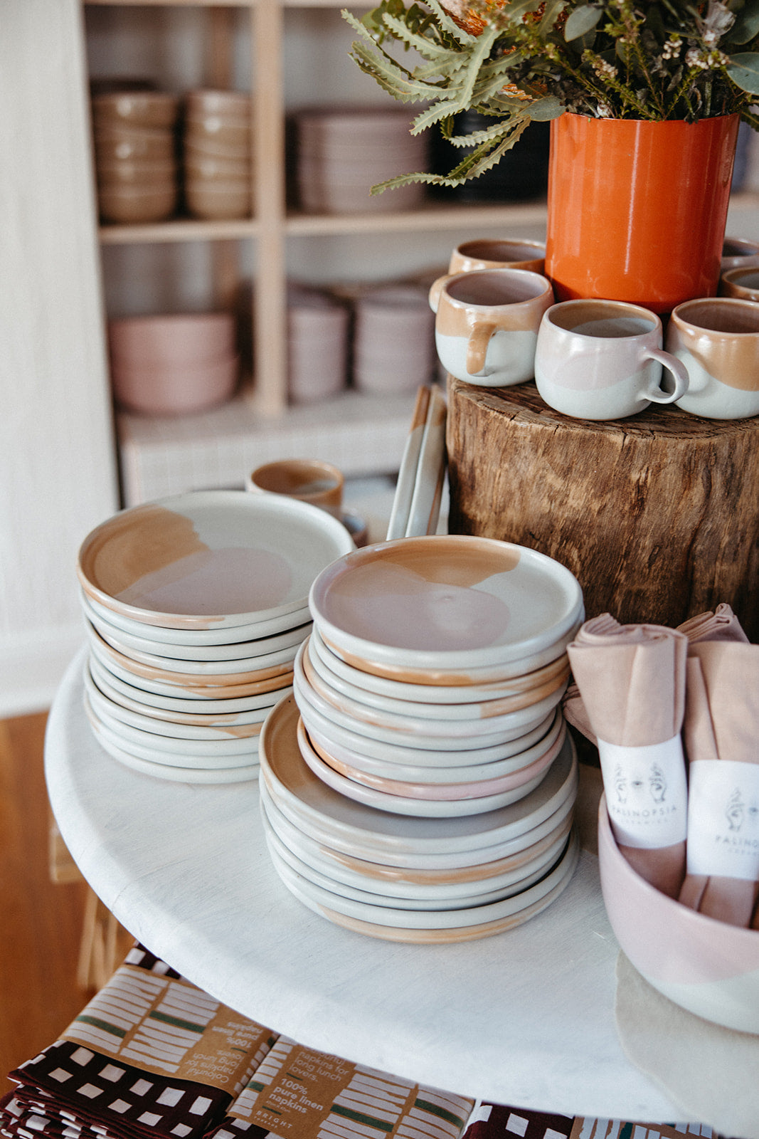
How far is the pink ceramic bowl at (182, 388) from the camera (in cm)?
232.8
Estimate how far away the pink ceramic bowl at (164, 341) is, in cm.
226.4
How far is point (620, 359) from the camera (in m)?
0.834
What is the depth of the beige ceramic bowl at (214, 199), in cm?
217.4
